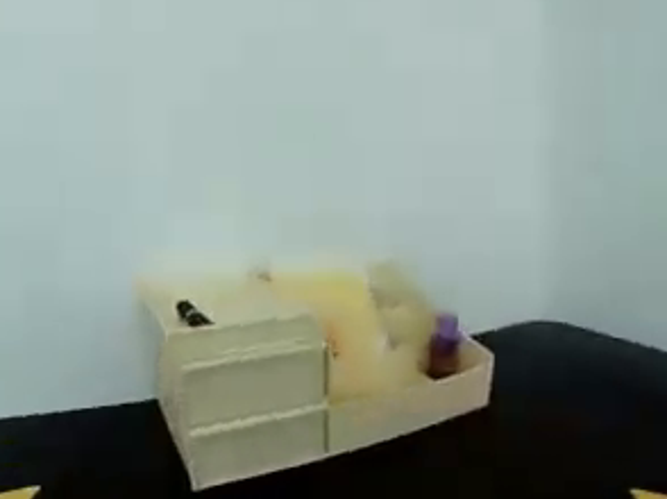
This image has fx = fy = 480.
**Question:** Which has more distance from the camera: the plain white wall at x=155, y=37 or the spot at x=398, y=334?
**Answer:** the spot at x=398, y=334

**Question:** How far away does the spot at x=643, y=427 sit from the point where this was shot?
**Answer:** roughly 42.9 cm

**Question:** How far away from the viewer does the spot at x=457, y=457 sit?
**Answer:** roughly 41.7 cm

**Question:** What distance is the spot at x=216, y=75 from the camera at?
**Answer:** roughly 53.3 cm

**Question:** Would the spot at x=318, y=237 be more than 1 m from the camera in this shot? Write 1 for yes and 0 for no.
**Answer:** 0

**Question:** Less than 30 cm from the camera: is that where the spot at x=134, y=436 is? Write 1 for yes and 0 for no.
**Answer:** 0

